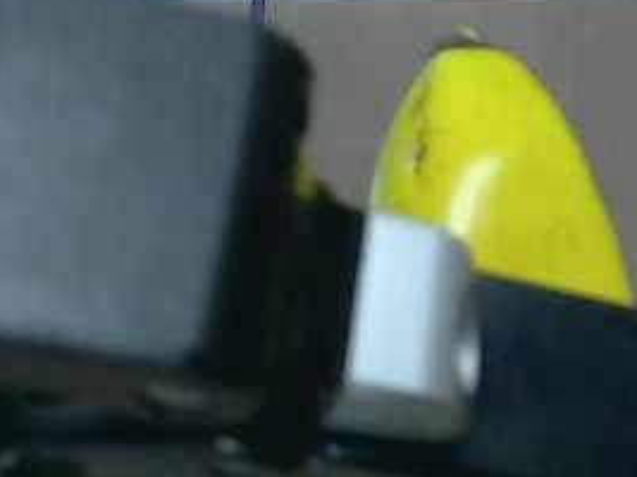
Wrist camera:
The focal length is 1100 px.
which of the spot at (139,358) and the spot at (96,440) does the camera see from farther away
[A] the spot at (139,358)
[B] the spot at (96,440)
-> B
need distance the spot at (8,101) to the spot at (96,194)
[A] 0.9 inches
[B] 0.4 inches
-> B
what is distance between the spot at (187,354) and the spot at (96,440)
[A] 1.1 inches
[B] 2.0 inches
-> A
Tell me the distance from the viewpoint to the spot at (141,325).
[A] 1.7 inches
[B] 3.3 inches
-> B
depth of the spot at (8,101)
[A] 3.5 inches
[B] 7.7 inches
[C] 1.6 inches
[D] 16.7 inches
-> A
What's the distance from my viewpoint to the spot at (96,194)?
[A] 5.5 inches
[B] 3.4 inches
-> B
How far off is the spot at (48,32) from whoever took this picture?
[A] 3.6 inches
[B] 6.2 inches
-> A
